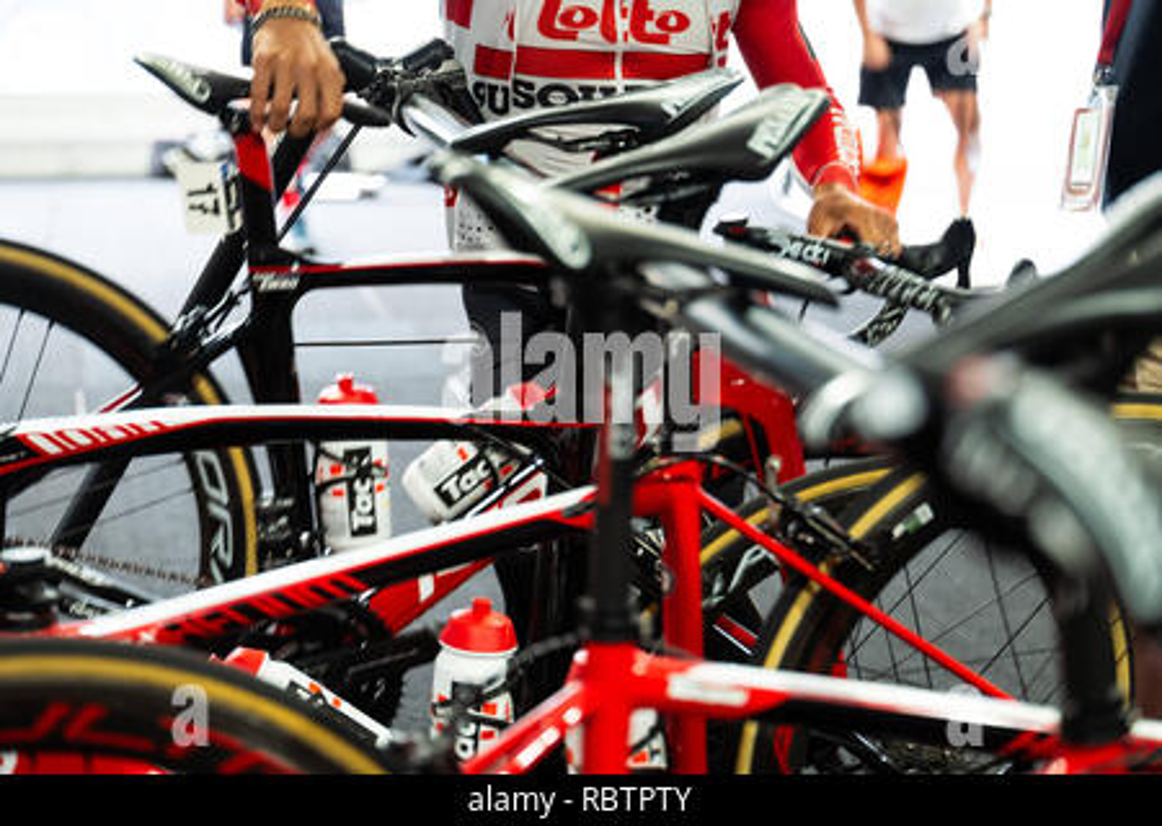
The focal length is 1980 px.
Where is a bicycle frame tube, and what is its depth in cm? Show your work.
Pixel: (342, 576)
Opposite edges: (37, 633), (590, 514)
Apparent span = √((590 − 37)² + (633 − 514)²) = 566 px
Physical span ≈ 50.5 cm
Depth = focal length × physical span / apparent span = 1980 × 50.5 / 566 = 176.7 cm
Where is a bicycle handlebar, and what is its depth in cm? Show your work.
Pixel: (876, 267)
Opposite edges: (716, 231), (995, 292)
Apparent span = √((995 − 716)² + (292 − 231)²) = 286 px
Physical span ≈ 28.3 cm
Depth = focal length × physical span / apparent span = 1980 × 28.3 / 286 = 195.9 cm
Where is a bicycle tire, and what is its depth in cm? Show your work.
Pixel: (837, 625)
Opposite edges: (734, 744), (1158, 440)
Apparent span = √((1158 − 734)² + (744 − 440)²) = 522 px
Physical span ≈ 50.5 cm
Depth = focal length × physical span / apparent span = 1980 × 50.5 / 522 = 191.6 cm
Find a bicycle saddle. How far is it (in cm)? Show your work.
Pixel: (608, 231)
Opposite edges: (432, 169), (835, 298)
Apparent span = √((835 − 432)² + (298 − 169)²) = 423 px
Physical span ≈ 30.6 cm
Depth = focal length × physical span / apparent span = 1980 × 30.6 / 423 = 143.2 cm
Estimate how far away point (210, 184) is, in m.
2.076
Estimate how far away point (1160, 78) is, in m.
2.711
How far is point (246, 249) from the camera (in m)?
2.094
